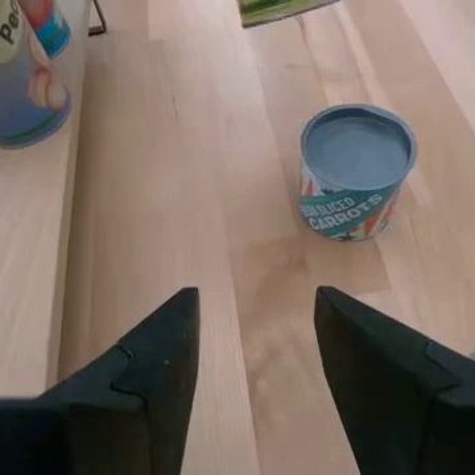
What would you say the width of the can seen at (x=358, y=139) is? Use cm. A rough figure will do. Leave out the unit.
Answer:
6
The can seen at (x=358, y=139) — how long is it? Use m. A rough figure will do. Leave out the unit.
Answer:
0.08
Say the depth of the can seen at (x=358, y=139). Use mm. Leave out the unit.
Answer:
255
